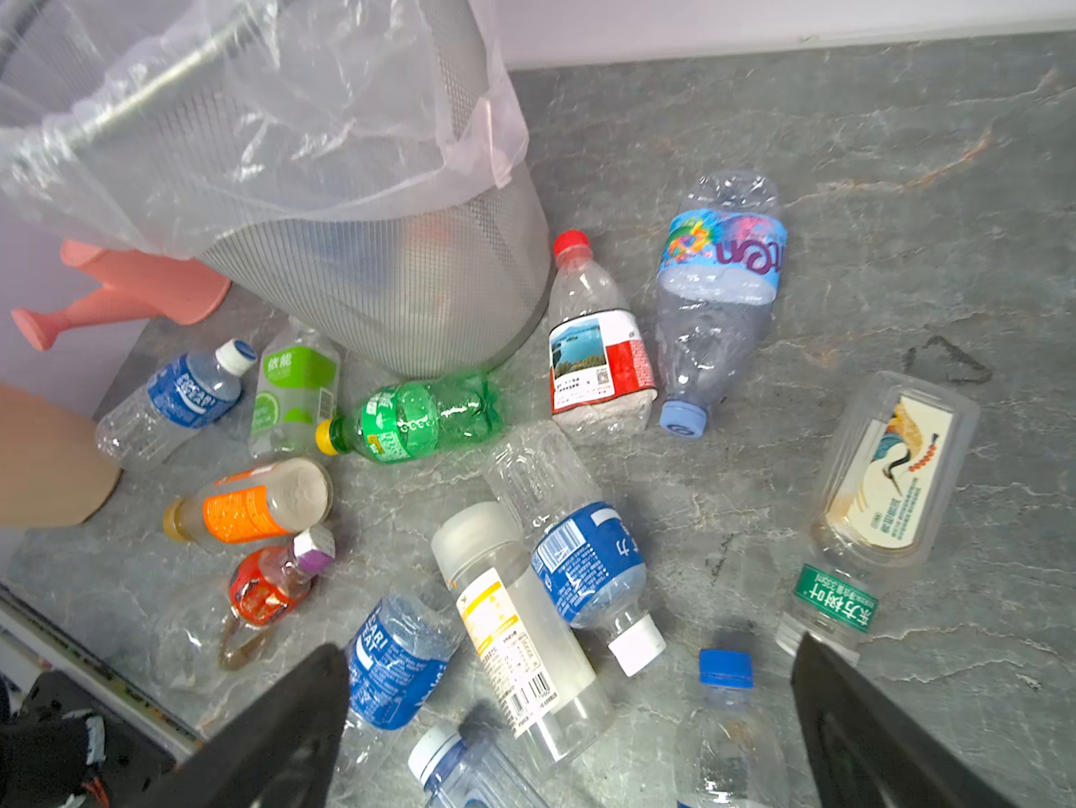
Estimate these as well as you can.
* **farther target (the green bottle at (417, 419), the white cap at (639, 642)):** The green bottle.
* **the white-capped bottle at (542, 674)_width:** 5.4 cm.
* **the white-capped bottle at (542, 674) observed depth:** 27.6 cm.
